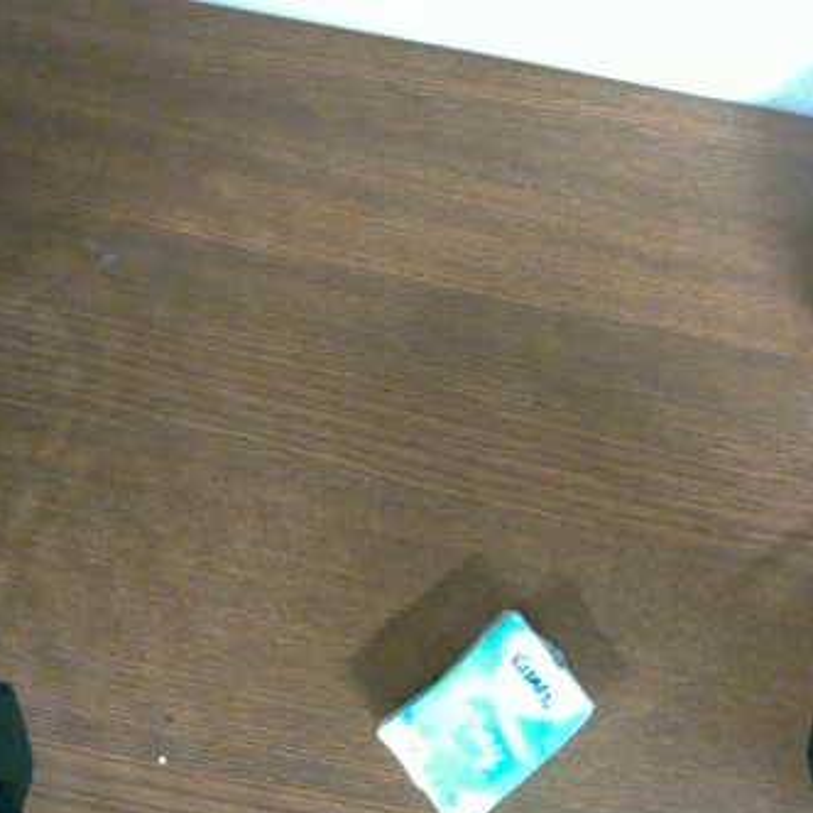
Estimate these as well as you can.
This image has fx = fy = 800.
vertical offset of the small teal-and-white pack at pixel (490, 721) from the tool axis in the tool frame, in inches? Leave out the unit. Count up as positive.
-6.6

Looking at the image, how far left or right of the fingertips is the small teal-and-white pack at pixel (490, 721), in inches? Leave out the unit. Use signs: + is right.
1.0

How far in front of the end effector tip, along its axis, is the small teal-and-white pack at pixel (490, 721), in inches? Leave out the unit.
6.5

